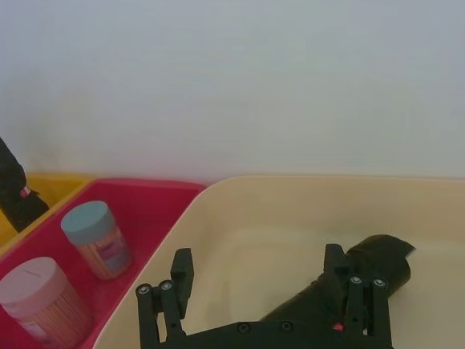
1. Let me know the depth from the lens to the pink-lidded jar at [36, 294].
25.5 cm
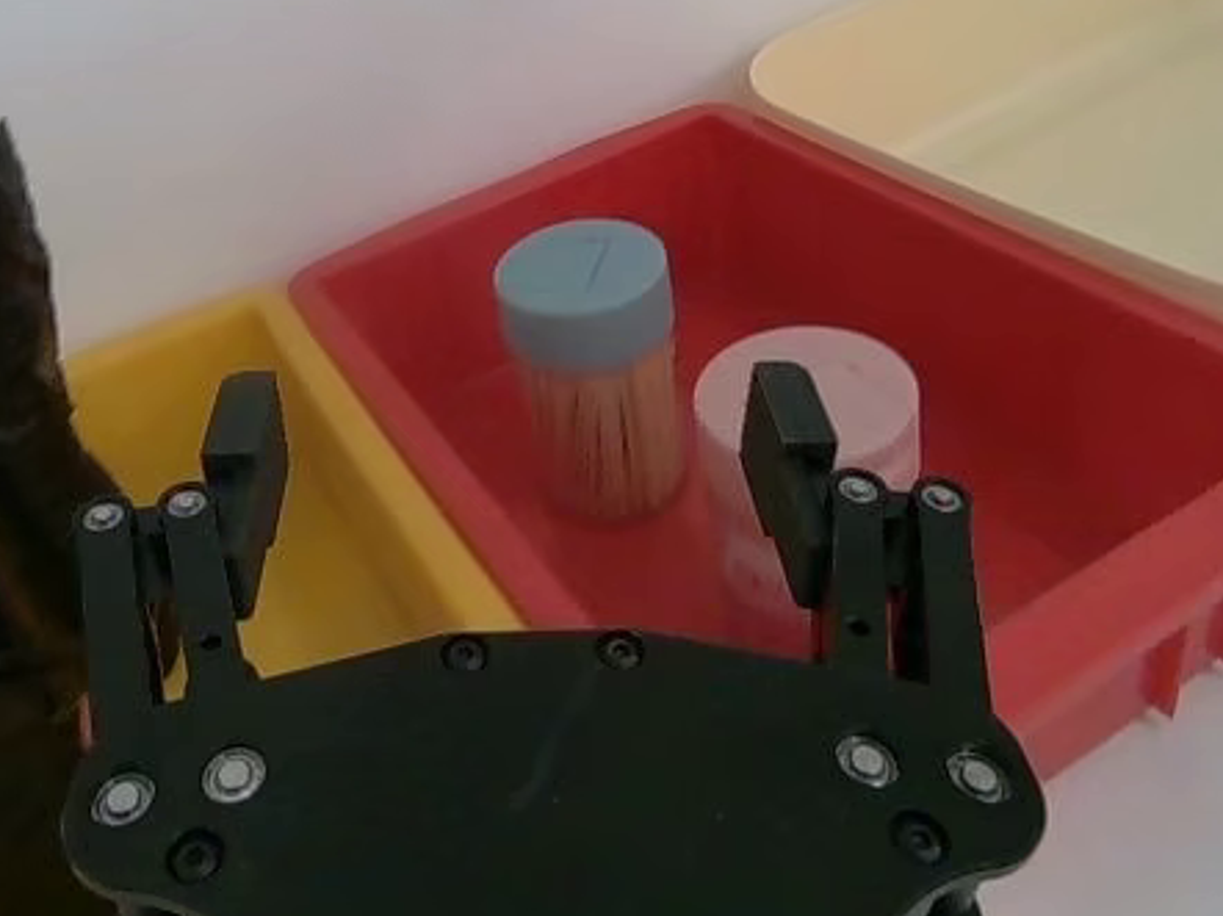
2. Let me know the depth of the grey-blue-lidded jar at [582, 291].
30.4 cm
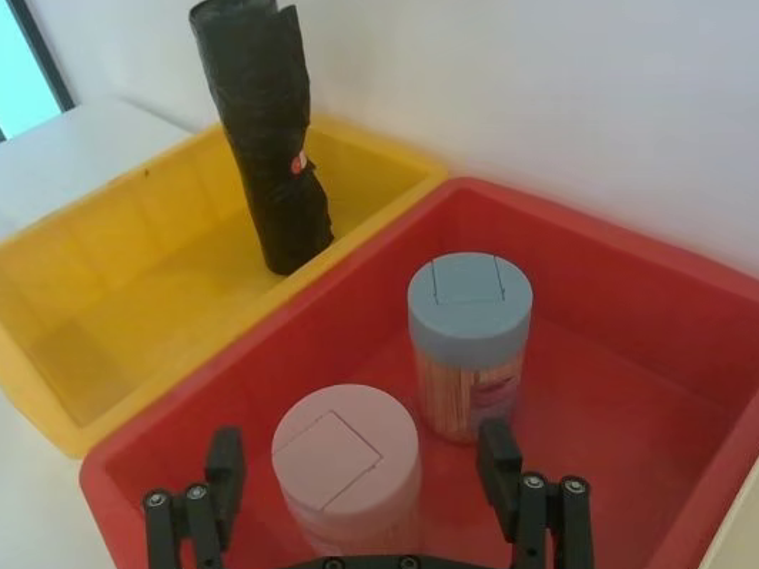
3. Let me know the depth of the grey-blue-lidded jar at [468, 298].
22.2 cm
